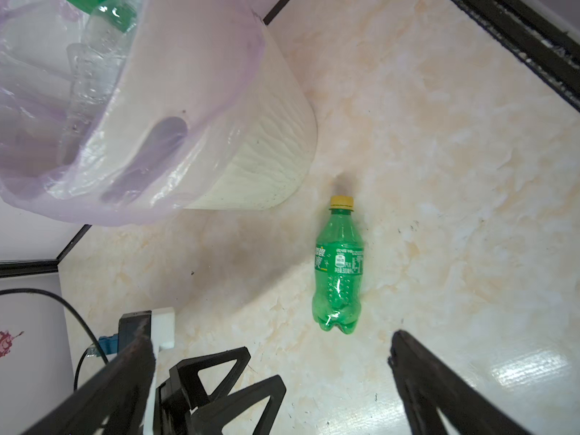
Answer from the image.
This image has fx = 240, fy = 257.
From the camera, how far is the spot at pixel x=60, y=260?
76.3 centimetres
How far away from the viewer does the spot at pixel x=4, y=148 sit?
20.2 centimetres
What is the depth value of the spot at pixel x=518, y=338?
28.3 centimetres
Less than 5 centimetres between the lens and the spot at pixel x=110, y=102? True or false?
false
Estimate how far from the lens the spot at pixel x=406, y=311 is.
32.6 centimetres
Ranking the spot at pixel x=523, y=41 and the spot at pixel x=228, y=118 by distance from the camera, which comes out farther?
the spot at pixel x=523, y=41
Give an estimate of the distance between the spot at pixel x=4, y=148 and the spot at pixel x=523, y=41.
56.3 centimetres
